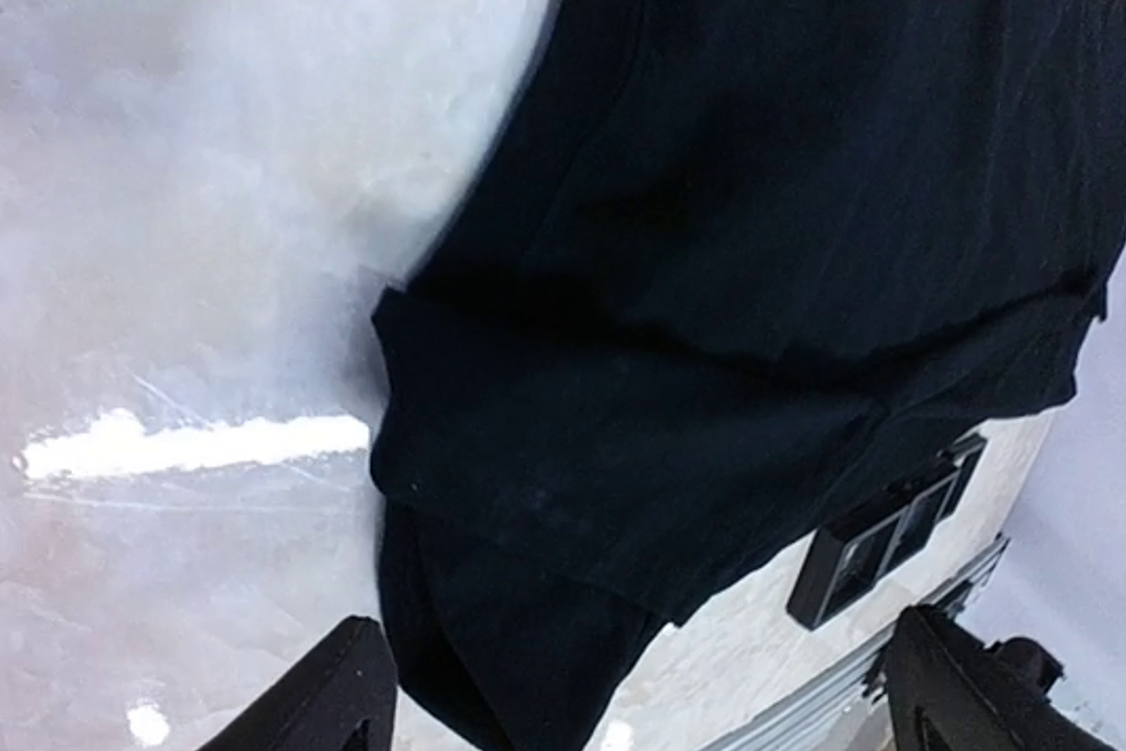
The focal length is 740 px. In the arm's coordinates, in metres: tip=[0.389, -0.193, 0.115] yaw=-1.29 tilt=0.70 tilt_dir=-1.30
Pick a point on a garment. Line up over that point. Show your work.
Garment: pixel (788, 230)
Spot straight below the gripper: (346, 357)
Gap right in the image ≈ 0.135 m
Gap up in the image ≈ 0.004 m
Image right, in the arm's axes = (cos(yaw), sin(yaw)) = (cos(-1.29), sin(-1.29)) = (0.277, -0.961)
Image up, in the arm's axes = (-sin(yaw), cos(yaw)) = (0.961, 0.277)
Move = gap right × image right + gap up × image up = 0.135 × (0.277, -0.961) + 0.004 × (0.961, 0.277) = (0.041, -0.129) m
New position = tip + move = (0.389, -0.193) + (0.041, -0.129) = (0.430, -0.322) m
Distance to move = √(0.041² + (-0.129)²) = 0.135 m
Already lined up (within 0.02 m)? 0.135 ≥ 0.02, so no
